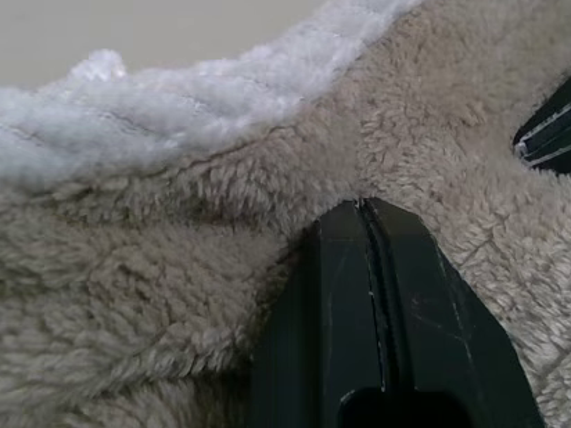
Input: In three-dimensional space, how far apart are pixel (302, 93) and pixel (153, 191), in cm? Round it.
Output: 4 cm.
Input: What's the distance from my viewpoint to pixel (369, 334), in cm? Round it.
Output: 6 cm.
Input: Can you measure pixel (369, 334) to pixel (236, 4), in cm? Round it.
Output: 12 cm.
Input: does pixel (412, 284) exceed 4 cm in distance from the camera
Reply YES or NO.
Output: YES.
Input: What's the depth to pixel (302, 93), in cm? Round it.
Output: 10 cm.
